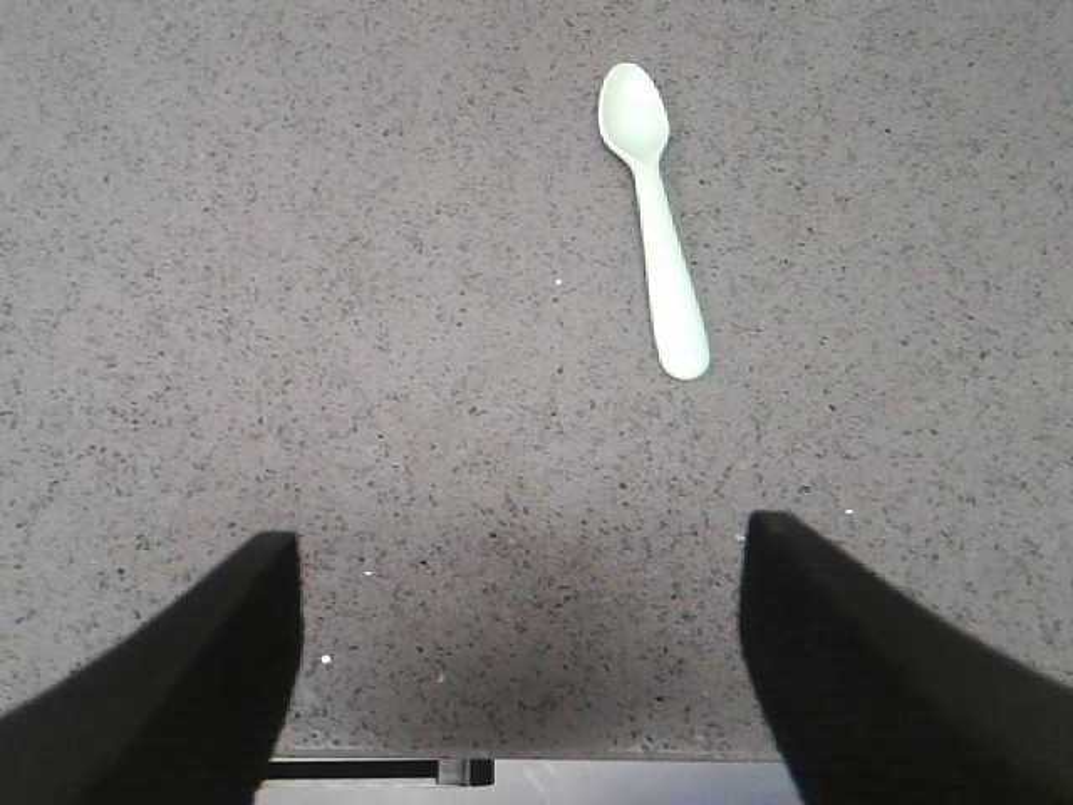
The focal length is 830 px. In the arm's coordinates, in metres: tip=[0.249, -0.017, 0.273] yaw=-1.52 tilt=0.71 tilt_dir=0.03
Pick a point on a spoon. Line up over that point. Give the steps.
Spoon: at (634, 129)
Going straight down, the gripper lands at: (498, 623)
Error right in the picture ≈ 0.060 m
Error up in the picture ≈ 0.218 m
Picture right, in the arm's axes = (cos(yaw), sin(yaw)) = (cos(-1.52), sin(-1.52)) = (0.051, -0.999)
Picture up, in the arm's axes = (-sin(yaw), cos(yaw)) = (0.999, 0.051)
Move = error right × picture right + error up × picture up = 0.060 × (0.051, -0.999) + 0.218 × (0.999, 0.051) = (0.221, -0.049) m
Goal = tip + move = (0.249, -0.017) + (0.221, -0.049) = (0.470, -0.066) m
Distance to move = √(0.221² + (-0.049)²) = 0.226 m
Lined up before the move (within 0.02 m)? 0.226 ≥ 0.02, so no
